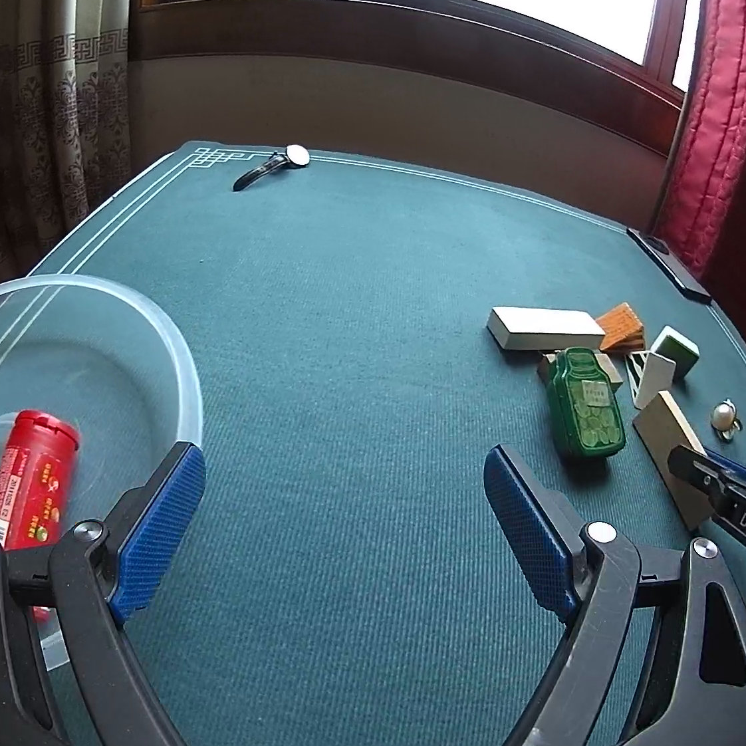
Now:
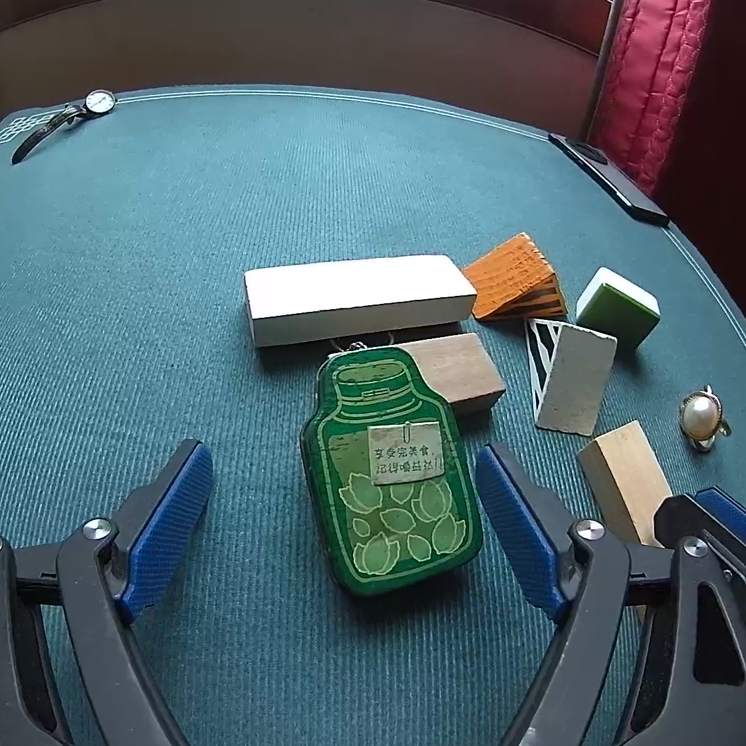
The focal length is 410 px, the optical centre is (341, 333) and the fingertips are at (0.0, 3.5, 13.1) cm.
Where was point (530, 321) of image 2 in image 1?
[628, 353]
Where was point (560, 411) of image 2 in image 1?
[646, 399]
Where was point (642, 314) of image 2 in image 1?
[689, 354]
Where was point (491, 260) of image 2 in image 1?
[607, 317]
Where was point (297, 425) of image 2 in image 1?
[529, 389]
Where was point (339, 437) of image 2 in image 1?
[573, 383]
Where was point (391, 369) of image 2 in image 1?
[587, 357]
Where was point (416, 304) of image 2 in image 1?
[579, 336]
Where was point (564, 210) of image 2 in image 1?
[641, 289]
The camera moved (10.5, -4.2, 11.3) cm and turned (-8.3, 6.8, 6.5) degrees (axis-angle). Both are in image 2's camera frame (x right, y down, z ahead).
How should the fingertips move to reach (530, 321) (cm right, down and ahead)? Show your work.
Match in image 1: (628, 353)
Lens distortion: large, but it has little effect on this depth
With the camera's turn undone = (628, 353) rotated by (8.3, -6.8, -6.5) degrees = (560, 266)
Parallax in y = 266 - 321 = -55 px
Pixels from centre = 266 - 333 = -67 px
Depth = (focal length * move down - pixels from centre * move ahead) / parallax = (410 * (-4.2) - (-67) * 11.3) / (-55) = (-1722 - (-757.1)) / (-55) = -964.9 / (-55) = 17.5 cm
Right of the camera ≈ 8.8 cm
Down from the camera ≈ -0.6 cm
Offset = (right, down, depth) - fingertips = (8.8, -0.6, 17.5) - (0.0, 3.5, 13.1) = (8.8, -4.1, 4.4) cm
Between the fingers? no
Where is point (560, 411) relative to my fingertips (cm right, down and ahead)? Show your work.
Match in image 1: (646, 399)
Lens distortion: large, but it has little effect on this depth
With the camera's turn undone = (646, 399) rotated by (8.3, -6.8, -6.5) degrees = (576, 307)
Parallax in y = 307 - 411 = -104 px
Pixels from centre = 307 - 333 = -26 px
Depth = (focal length * move down - pixels from centre * move ahead) / parallax = (410 * (-4.2) - (-26) * 11.3) / (-104) = (-1722 - (-293.8)) / (-104) = -1428.2 / (-104) = 13.7 cm
Right of the camera ≈ 8.3 cm
Down from the camera ≈ 3.0 cm
Offset = (right, down, depth) - fingertips = (8.3, 3.0, 13.7) - (0.0, 3.5, 13.1) = (8.3, -0.5, 0.6) cm
Between the fingers? no
